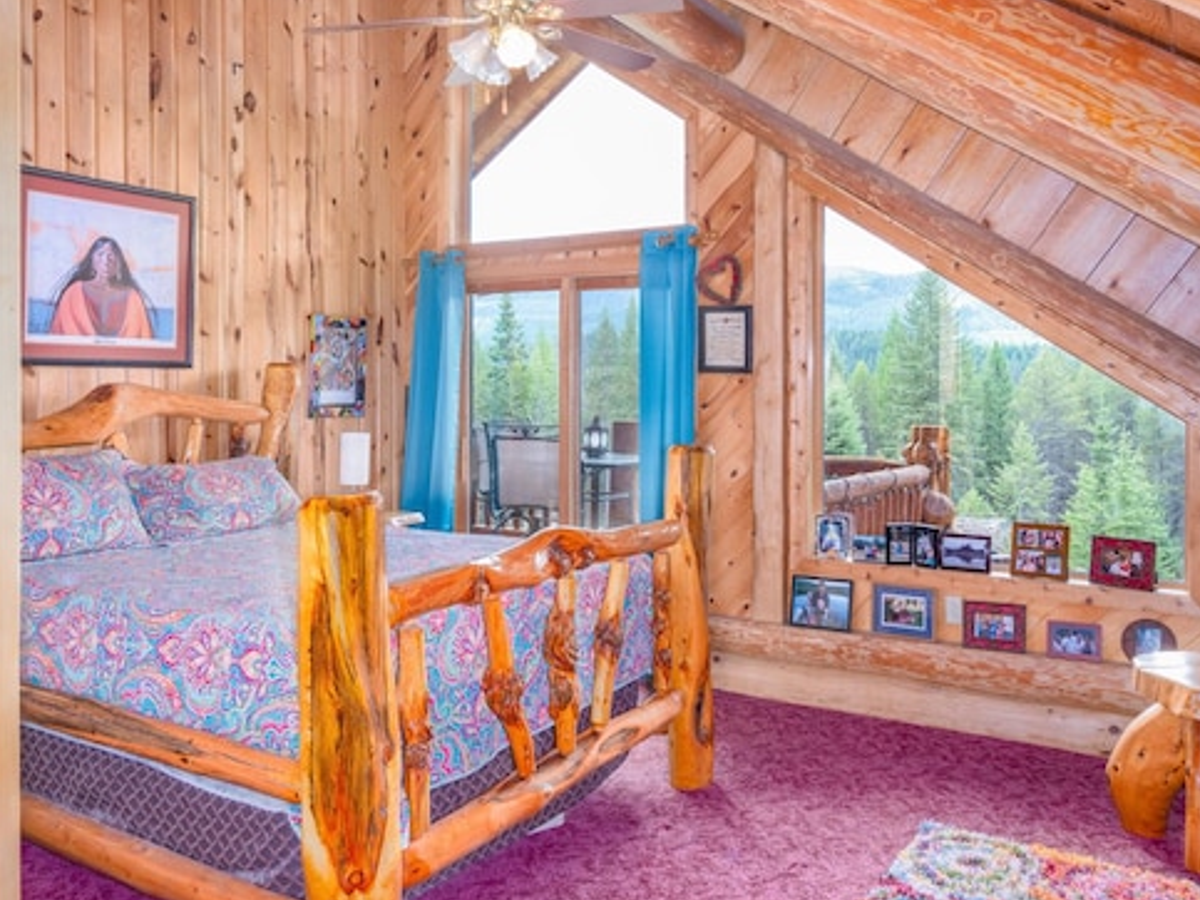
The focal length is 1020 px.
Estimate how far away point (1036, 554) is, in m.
4.14
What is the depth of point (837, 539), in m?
4.60
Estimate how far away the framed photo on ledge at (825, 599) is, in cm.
456.2
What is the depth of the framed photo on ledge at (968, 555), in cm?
429.1
